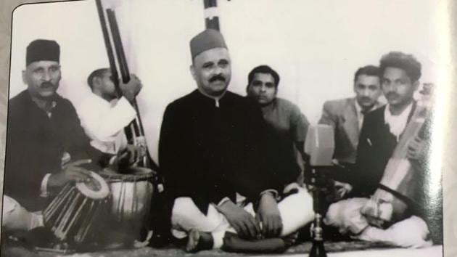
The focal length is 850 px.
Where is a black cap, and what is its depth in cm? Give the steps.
Position in the image: (42, 51)
Edge pixels: (27, 54), (59, 49)
Size in the image = sqrt((59 - 27)^2 + (54 - 49)^2) = 32 px
Real size ≈ 15.2 cm
Distance from the camera = focal length * real size / size in the image = 850 * 15.2 / 32 = 403.8 cm
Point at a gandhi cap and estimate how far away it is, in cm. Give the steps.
Position in the image: (206, 41)
Edge pixels: (190, 47), (222, 35)
Size in the image = sqrt((222 - 190)^2 + (47 - 35)^2) = 34 px
Real size ≈ 15.2 cm
Distance from the camera = focal length * real size / size in the image = 850 * 15.2 / 34 = 380.0 cm
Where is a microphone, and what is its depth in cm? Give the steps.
Position in the image: (320, 144)
Edge pixels: (320, 124), (320, 165)
Size in the image = 165 - 124 = 41 px
Real size ≈ 18.0 cm
Distance from the camera = focal length * real size / size in the image = 850 * 18.0 / 41 = 373.2 cm
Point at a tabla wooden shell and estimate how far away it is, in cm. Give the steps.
Position in the image: (77, 210)
Edge pixels: (54, 234), (105, 182)
Size in the image = sqrt((105 - 54)^2 + (234 - 182)^2) = 73 px
Real size ≈ 32.4 cm
Distance from the camera = focal length * real size / size in the image = 850 * 32.4 / 73 = 377.3 cm
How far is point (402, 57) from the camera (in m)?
3.710
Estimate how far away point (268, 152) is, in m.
3.733
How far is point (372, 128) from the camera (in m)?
3.690
